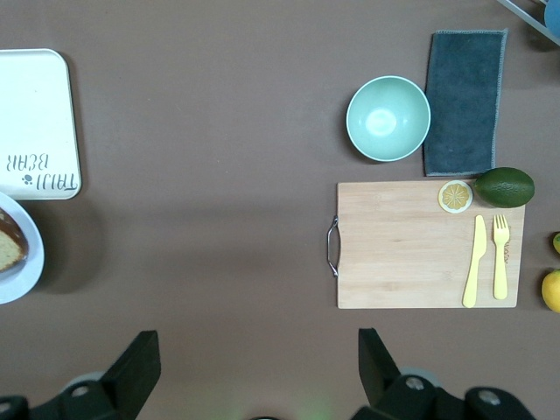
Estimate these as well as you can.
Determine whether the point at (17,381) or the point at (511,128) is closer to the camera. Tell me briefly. Should be the point at (511,128).
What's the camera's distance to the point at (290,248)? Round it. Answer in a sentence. I'd estimate 63 cm.
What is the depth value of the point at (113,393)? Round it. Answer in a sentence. It's about 11 cm away.
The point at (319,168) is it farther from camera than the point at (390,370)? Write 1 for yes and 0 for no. 1
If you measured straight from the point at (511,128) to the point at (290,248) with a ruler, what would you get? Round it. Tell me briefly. Looks like 44 cm.
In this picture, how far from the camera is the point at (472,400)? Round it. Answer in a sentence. I'd estimate 10 cm.
